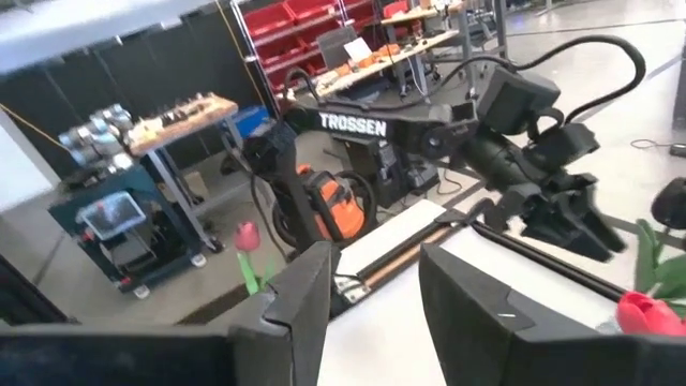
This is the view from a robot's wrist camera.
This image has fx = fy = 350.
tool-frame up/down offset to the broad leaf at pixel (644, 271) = 0.14 m down.
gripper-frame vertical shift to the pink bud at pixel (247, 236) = 0.18 m down.
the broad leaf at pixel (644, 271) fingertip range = 0.39 m.
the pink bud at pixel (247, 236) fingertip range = 0.43 m.
